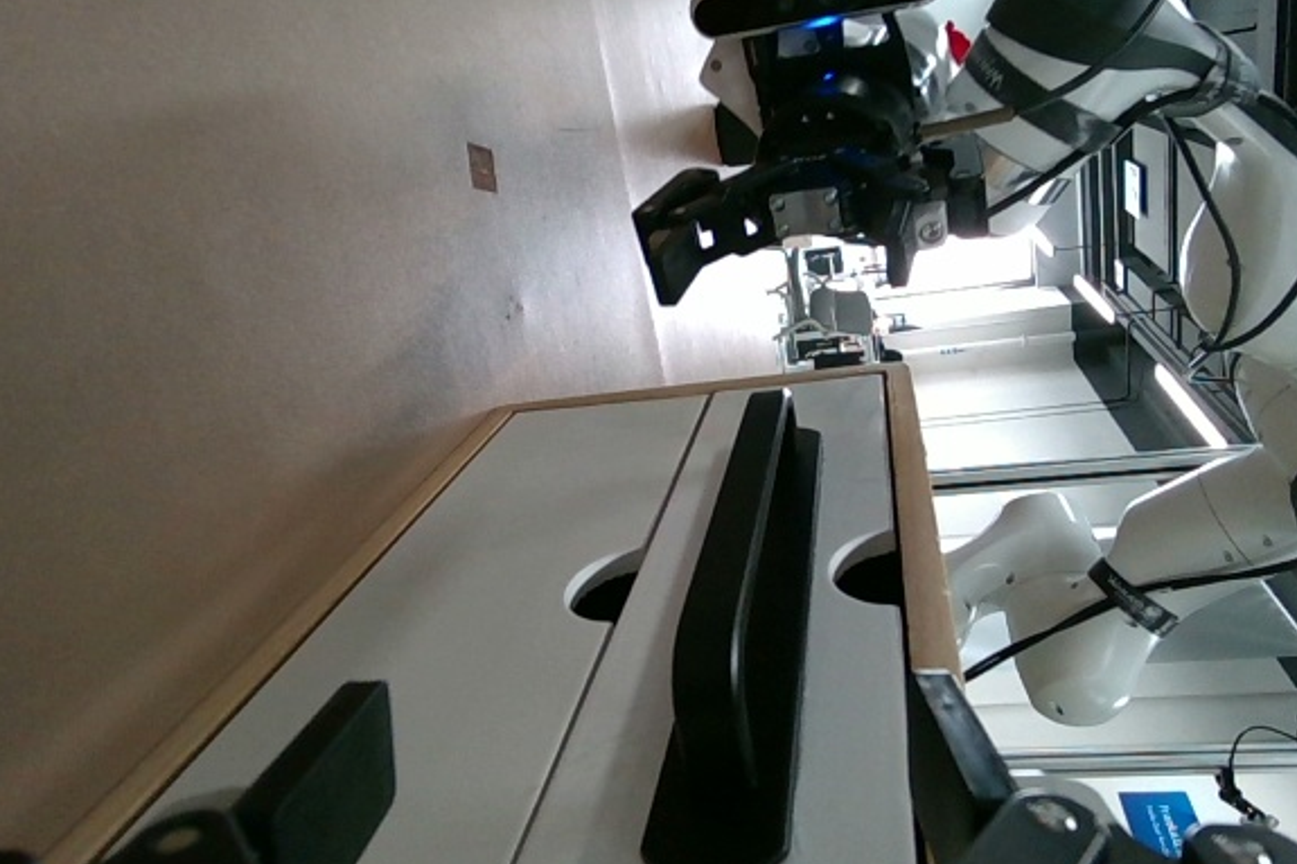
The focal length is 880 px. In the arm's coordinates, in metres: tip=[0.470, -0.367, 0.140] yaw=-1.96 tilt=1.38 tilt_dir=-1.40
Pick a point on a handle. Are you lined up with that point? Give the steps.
Handle: at (740, 671)
Going straight down, the gripper lands at: (16, 719)
Offset right in the picture ~ 0.016 m
Offset up in the picture ~ 0.006 m
Picture right, in the arm's axes = (cos(yaw), sin(yaw)) = (cos(-1.96), sin(-1.96)) = (-0.379, -0.925)
Picture up, in the arm's axes = (-sin(yaw), cos(yaw)) = (0.925, -0.379)
Move = offset right * picture right + offset up * picture up = 0.016 * (-0.379, -0.925) + 0.006 * (0.925, -0.379) = (-0.001, -0.017) m
Goal = tip + move = (0.470, -0.367) + (-0.001, -0.017) = (0.469, -0.384) m
Distance to move = sqrt((-0.001)**2 + (-0.017)**2) = 0.017 m
Lined up (within 0.02 m)? 0.017 < 0.02, so yes
